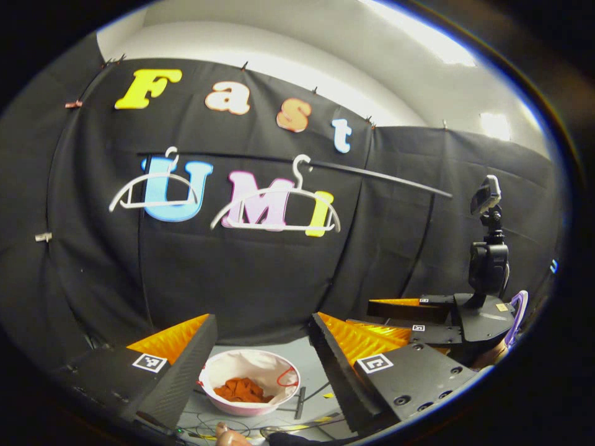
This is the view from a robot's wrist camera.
> Pick the nearer of point [209, 224] and point [306, 270]. Return JSON.
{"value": "point [209, 224]"}
> whats closer to the camera point [331, 240] or point [168, 147]
Return JSON.
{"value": "point [168, 147]"}
> Which would the camera see as farther away: point [394, 118] or point [261, 342]? Return JSON.
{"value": "point [394, 118]"}
> For this image, determine the depth of point [215, 187]. Measure in cm. A rough figure will do. Return JSON.
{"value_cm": 83}
